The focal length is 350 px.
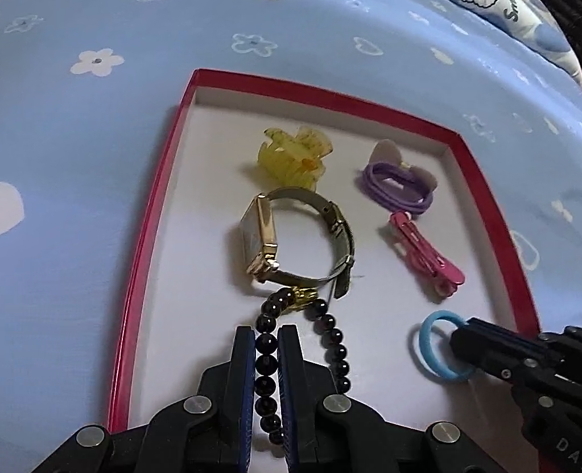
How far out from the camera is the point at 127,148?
0.627 feet

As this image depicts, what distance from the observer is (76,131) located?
0.188 m

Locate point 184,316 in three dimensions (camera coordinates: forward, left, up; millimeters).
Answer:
(149, 47, -35)

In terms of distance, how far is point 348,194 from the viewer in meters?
0.218

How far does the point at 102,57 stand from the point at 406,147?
0.256 m

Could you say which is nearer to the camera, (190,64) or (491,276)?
(491,276)

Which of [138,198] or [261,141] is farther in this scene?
[261,141]

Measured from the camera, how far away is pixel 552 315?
22.5 cm

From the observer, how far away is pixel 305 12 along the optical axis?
0.361 metres

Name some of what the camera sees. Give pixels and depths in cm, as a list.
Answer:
- watch (293, 239): 18.8 cm
- red-rimmed tray (145, 222): 14.4 cm
- blue bed sheet (32, 142): 17.5 cm

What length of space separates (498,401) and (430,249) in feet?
0.335

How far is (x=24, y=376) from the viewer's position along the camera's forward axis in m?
0.111

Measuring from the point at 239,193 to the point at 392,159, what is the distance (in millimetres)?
104

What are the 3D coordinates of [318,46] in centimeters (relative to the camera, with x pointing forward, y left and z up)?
(31.9, -3.1, 19.0)

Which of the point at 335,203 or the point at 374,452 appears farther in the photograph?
the point at 335,203

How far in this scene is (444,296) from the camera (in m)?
0.196

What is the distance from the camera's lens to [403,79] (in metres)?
0.334

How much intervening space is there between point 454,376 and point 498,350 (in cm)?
2.8
